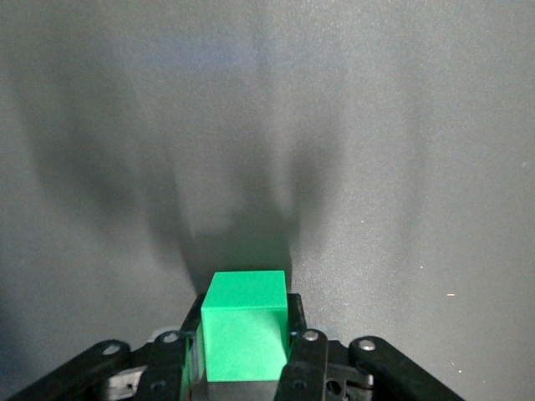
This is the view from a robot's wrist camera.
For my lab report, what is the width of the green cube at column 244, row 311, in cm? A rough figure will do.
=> 3 cm.
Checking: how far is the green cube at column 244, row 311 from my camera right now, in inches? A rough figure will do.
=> 5 in.
